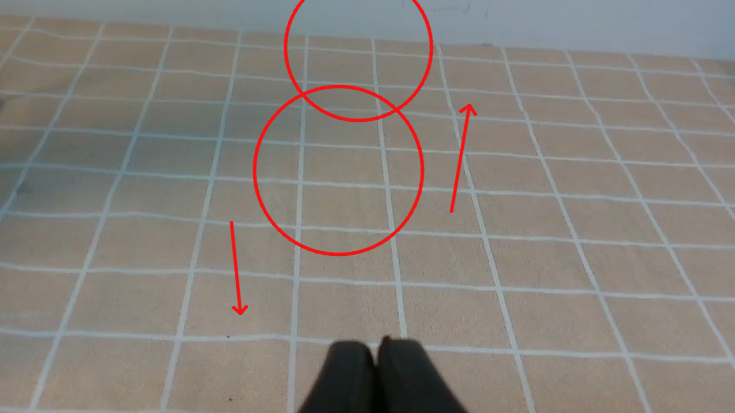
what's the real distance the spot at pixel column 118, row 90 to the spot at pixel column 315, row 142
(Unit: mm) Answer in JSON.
{"estimate_mm": 131}
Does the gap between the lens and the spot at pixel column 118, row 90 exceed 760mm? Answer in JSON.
{"estimate": false}
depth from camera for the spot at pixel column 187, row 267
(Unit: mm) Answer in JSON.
{"estimate_mm": 359}
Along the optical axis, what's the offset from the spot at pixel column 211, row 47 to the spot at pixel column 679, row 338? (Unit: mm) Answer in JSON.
{"estimate_mm": -182}
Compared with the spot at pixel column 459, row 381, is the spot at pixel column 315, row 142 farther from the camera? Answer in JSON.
{"estimate": true}
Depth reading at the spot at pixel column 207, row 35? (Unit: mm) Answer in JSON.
{"estimate_mm": 559}
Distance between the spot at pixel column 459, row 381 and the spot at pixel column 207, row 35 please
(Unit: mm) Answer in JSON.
{"estimate_mm": 341}
